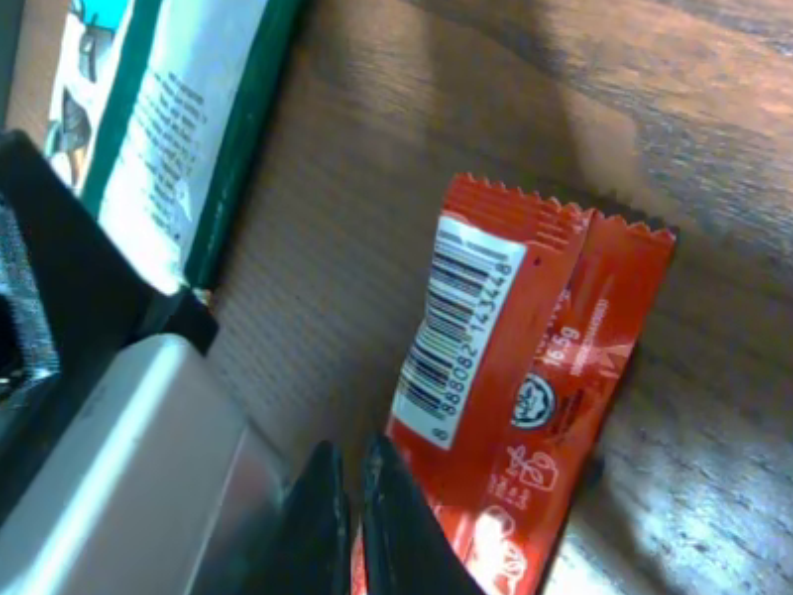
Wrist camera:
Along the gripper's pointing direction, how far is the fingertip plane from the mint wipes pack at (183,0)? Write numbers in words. eleven centimetres
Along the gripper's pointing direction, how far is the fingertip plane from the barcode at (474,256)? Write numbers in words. two centimetres
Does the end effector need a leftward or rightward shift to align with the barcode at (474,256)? right
